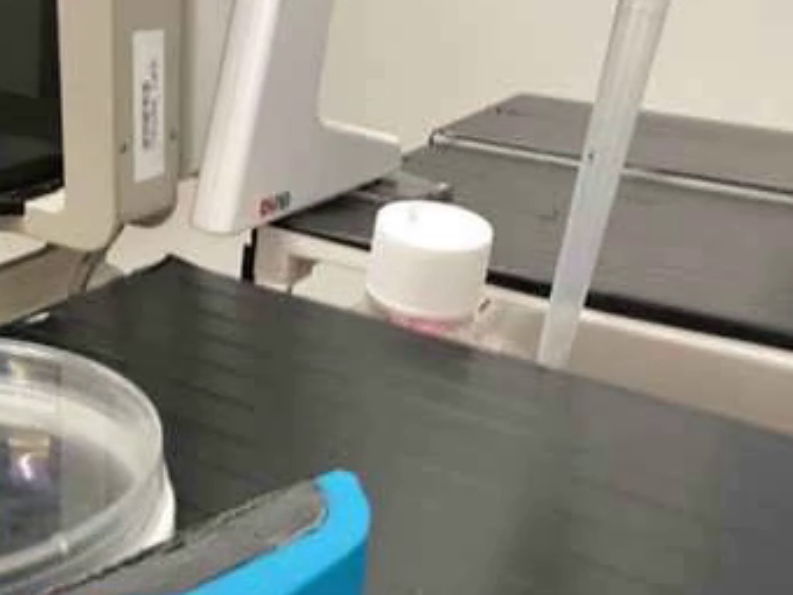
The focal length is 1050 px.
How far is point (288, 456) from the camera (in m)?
0.26
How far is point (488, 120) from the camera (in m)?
0.72
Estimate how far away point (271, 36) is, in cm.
38.6
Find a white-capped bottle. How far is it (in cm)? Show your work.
Position in the image: (430, 262)
Edges: (369, 256), (487, 275)
Size in the image = √((487 - 369)² + (275 - 256)²) = 120 px
True size ≈ 3.9 cm
Depth = focal length · true size / size in the image = 1050 · 3.9 / 120 = 34.1 cm
